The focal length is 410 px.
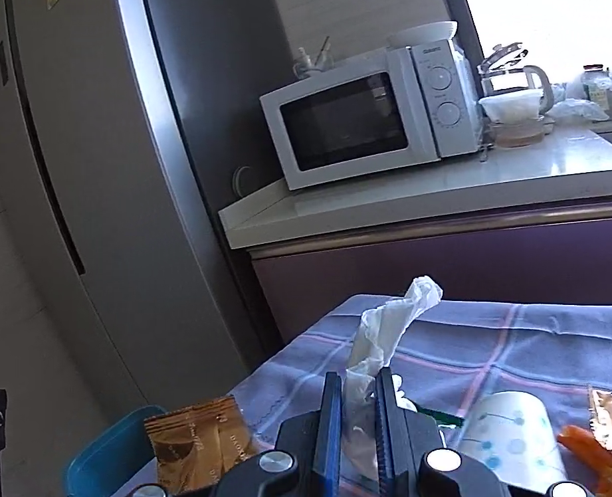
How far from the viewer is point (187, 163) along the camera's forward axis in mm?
797

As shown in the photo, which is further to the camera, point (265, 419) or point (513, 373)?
point (265, 419)

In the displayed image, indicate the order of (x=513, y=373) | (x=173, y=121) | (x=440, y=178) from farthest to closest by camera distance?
(x=173, y=121) → (x=440, y=178) → (x=513, y=373)

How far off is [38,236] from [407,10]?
129.7cm

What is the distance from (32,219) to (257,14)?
3.015ft

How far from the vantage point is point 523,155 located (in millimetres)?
693

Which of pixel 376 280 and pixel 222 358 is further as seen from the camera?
pixel 222 358

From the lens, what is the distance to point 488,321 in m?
0.373

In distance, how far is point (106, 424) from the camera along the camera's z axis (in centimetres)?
142.9

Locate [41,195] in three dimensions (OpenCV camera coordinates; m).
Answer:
(-0.771, -0.168, 0.999)

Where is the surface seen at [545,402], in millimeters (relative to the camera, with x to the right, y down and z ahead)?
(182, 117, 257)

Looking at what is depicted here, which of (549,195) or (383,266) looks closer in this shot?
(549,195)

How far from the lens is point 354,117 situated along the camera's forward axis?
2.769 feet

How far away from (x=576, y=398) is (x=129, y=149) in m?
0.828

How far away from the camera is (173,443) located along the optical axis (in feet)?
0.676

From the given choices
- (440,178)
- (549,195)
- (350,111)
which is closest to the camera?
(549,195)

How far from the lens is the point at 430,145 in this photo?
0.777m

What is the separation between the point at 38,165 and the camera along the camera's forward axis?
96.0 cm

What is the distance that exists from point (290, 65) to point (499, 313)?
106.6cm

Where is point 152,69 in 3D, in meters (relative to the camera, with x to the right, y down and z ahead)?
(-0.315, -0.362, 0.726)

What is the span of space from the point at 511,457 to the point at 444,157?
2.563 ft

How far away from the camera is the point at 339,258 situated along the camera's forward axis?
74.7 cm

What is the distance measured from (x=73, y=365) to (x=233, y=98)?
1171 mm
